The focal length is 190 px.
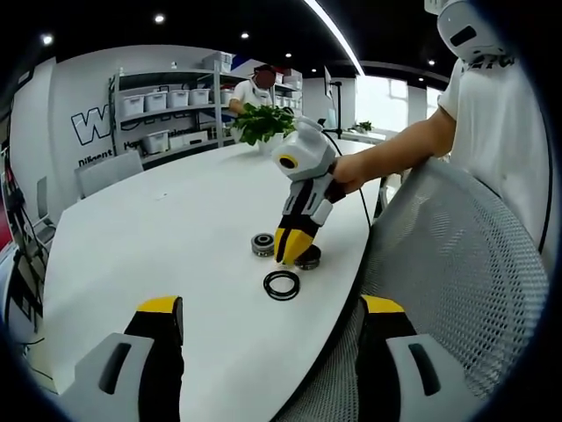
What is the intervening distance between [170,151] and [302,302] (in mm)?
2448

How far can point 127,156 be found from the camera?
2.858 ft

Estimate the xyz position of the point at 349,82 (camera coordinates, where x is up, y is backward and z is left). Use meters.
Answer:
(3.901, -4.196, -2.112)

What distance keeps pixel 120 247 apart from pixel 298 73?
528.1 centimetres

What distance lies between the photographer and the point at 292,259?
0.800ft

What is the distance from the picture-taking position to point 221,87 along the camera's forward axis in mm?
2563

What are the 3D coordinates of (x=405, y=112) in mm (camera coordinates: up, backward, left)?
(2825, -3731, -3542)

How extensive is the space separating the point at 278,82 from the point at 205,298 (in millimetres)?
4295

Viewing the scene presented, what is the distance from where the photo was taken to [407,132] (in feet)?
0.85

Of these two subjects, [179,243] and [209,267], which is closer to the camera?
[209,267]

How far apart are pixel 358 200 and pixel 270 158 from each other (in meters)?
0.59

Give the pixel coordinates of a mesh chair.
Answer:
(448, 290)

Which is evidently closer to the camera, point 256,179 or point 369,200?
point 369,200

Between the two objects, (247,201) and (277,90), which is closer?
(247,201)

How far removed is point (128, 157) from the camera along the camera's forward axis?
877mm

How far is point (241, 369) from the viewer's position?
0.450 ft

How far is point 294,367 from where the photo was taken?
0.14 m

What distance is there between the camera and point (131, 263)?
26.5cm
